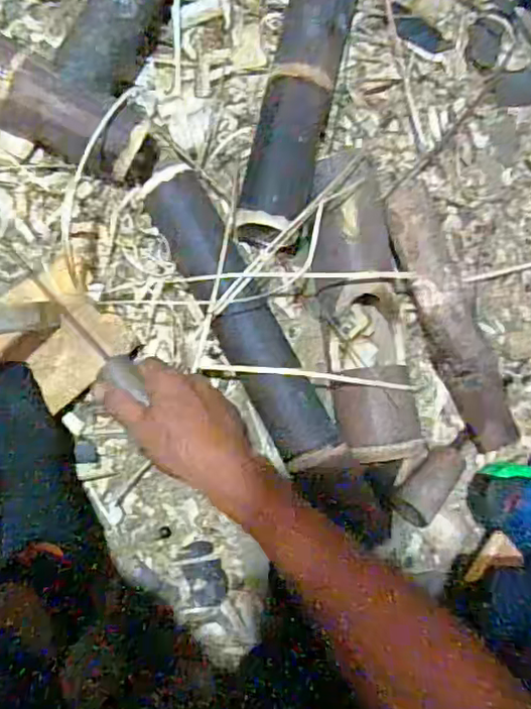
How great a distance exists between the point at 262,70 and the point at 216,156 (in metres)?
0.105

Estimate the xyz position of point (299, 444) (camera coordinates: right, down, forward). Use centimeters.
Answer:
(3.1, 8.8, 62.2)

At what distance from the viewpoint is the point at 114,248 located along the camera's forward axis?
59.8 centimetres

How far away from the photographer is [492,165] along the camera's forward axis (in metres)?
0.734

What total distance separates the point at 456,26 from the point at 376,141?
0.540 ft

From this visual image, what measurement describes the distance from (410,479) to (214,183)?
36.8cm

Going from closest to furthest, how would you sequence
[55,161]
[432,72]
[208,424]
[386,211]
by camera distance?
1. [208,424]
2. [55,161]
3. [386,211]
4. [432,72]

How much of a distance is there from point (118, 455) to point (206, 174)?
0.974ft

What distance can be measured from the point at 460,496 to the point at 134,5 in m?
0.600

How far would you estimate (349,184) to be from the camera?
0.605m

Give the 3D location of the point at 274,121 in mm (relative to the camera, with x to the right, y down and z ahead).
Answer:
(7, -229, 606)

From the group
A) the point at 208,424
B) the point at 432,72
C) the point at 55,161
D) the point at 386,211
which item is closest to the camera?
the point at 208,424

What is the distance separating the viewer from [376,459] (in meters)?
0.629

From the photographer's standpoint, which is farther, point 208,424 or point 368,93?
point 368,93

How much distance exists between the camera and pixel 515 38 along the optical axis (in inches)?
28.77

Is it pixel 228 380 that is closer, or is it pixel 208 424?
pixel 208 424

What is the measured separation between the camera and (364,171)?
24.93 inches

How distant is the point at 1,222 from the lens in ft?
1.874

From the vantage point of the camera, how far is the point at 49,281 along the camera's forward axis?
542mm

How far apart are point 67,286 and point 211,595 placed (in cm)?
32.9

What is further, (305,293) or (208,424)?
(305,293)

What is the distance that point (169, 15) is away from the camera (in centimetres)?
61.7

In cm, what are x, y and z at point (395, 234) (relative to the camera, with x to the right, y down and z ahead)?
(12.9, -12.3, 65.0)
